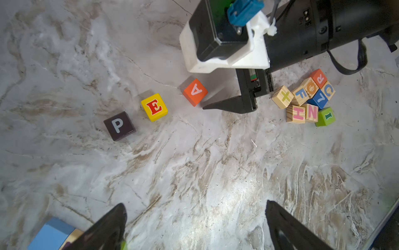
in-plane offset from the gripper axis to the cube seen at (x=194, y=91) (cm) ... left by 0.3; up by 3.8
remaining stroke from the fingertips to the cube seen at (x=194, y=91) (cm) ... 16.0
